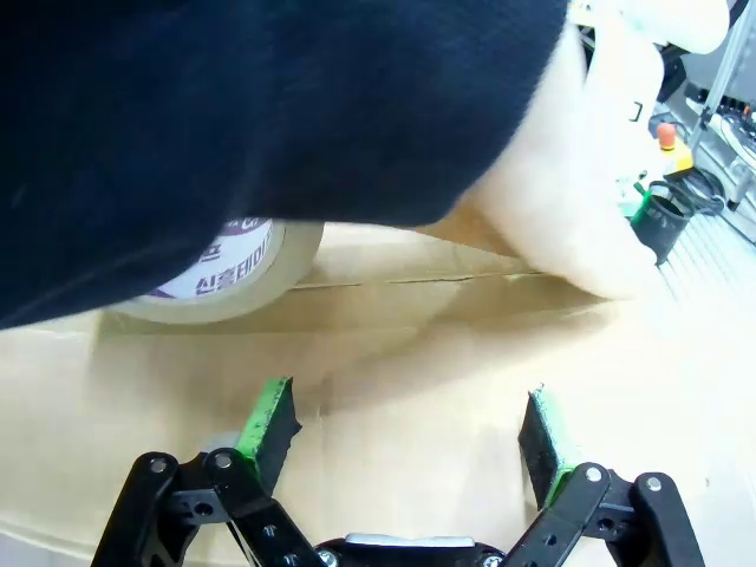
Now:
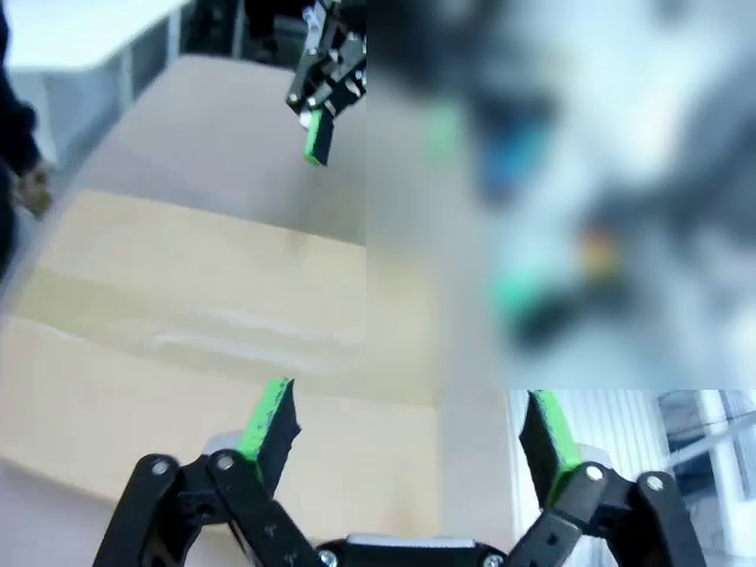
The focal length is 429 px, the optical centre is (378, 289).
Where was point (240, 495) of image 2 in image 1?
on the gripper
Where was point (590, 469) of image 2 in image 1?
on the gripper
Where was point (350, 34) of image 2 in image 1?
out of view
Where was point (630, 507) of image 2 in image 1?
on the gripper
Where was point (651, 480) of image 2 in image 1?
on the gripper
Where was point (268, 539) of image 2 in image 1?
on the gripper
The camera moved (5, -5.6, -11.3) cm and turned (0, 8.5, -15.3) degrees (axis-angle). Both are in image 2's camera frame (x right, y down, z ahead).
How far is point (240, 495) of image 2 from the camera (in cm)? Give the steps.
In image 1: it moves with the camera, so can't triangulate
Estimated depth ≈ 8.3 cm
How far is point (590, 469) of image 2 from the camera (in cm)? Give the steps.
In image 1: it moves with the camera, so can't triangulate
Estimated depth ≈ 8.9 cm
